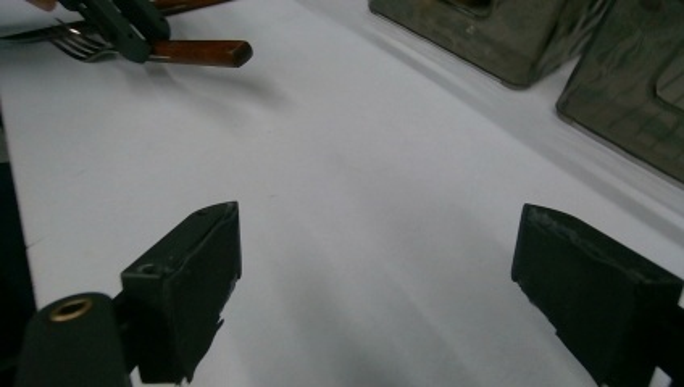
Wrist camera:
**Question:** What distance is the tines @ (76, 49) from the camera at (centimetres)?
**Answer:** approximately 27.6 centimetres

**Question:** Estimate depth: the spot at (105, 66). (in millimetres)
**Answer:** approximately 257 millimetres

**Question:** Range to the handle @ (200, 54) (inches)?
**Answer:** approximately 8.0 inches

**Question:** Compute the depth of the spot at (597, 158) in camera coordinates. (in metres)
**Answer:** approximately 0.174 metres

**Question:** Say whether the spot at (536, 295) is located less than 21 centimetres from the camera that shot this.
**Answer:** yes

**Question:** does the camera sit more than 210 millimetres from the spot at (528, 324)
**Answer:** no

